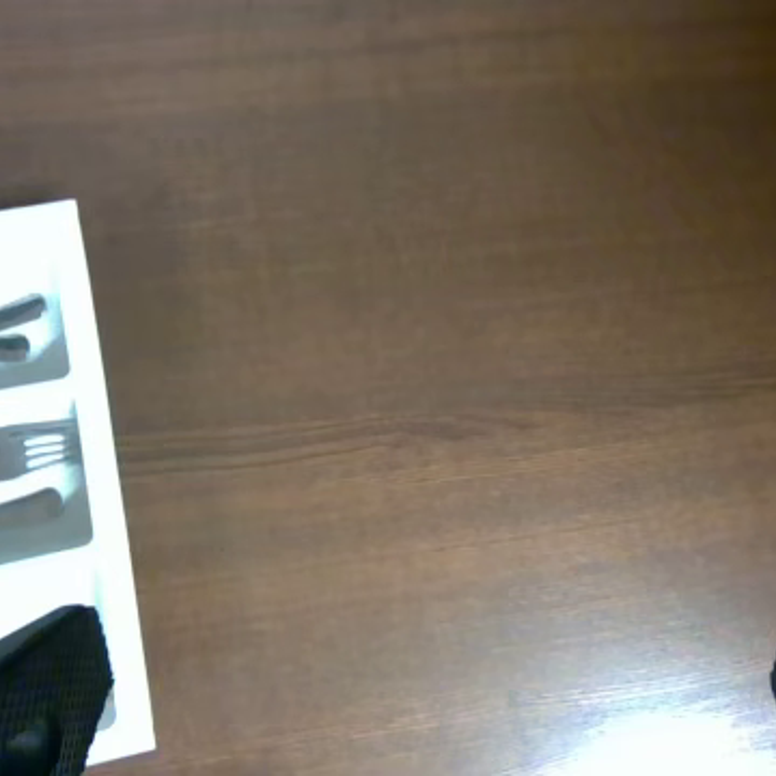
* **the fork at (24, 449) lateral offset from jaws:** left: 26.6 cm
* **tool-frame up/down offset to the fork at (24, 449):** down: 15.2 cm
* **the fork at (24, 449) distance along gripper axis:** 31.7 cm
